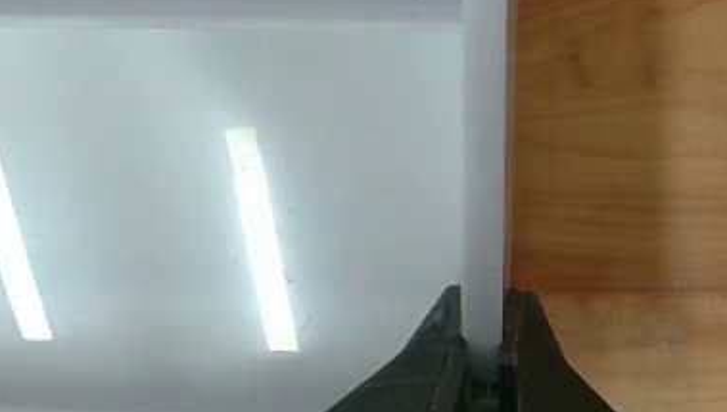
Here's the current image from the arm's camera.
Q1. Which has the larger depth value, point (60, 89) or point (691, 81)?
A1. Point (60, 89).

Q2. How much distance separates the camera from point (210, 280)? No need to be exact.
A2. 17 centimeters.

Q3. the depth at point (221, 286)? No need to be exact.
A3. 17 centimeters.

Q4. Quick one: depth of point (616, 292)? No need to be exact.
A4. 15 centimeters.

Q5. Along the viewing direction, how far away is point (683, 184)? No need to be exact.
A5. 14 centimeters.

